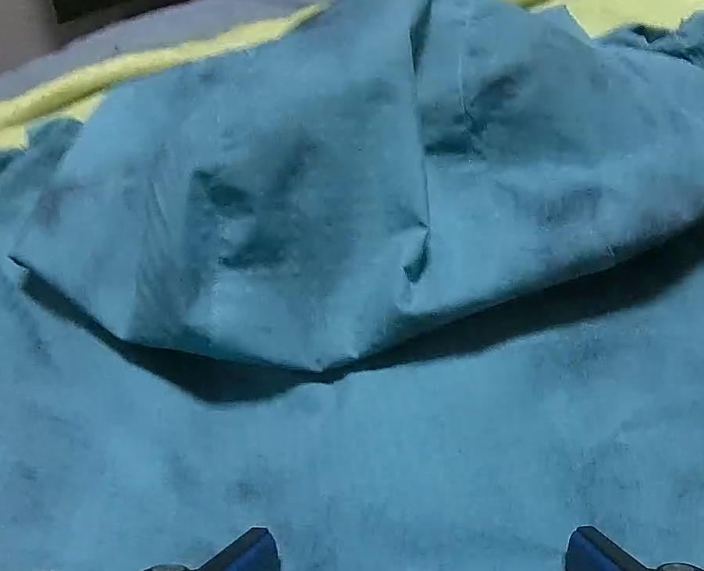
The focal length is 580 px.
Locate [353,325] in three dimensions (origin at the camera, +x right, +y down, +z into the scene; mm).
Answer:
(0, 14, 207)

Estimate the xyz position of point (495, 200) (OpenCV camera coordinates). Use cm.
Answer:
(5.6, -3.5, 22.6)

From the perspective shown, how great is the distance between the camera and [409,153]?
0.224 m

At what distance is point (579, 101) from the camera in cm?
23.3

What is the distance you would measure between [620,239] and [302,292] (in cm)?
11.9

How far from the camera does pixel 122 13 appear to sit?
5.257 feet

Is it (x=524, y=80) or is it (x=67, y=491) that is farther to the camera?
(x=524, y=80)

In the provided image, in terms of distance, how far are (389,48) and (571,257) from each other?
119 millimetres

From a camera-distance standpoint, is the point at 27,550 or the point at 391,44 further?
the point at 391,44

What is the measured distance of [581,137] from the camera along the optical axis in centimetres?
22.9

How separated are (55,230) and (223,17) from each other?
1.891 feet

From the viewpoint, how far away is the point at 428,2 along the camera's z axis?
0.268m

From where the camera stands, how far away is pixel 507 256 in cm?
20.5

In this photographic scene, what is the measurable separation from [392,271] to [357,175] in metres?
0.042

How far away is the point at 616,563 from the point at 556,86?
0.202 metres

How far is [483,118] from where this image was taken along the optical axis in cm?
24.0

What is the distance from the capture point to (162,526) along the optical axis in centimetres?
17.6

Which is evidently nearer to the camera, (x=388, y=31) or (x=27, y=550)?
(x=27, y=550)

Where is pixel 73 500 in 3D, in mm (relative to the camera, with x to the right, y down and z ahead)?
(-106, 74, 187)

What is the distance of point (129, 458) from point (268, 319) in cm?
7.4

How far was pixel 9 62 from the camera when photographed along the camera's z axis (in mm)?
1669
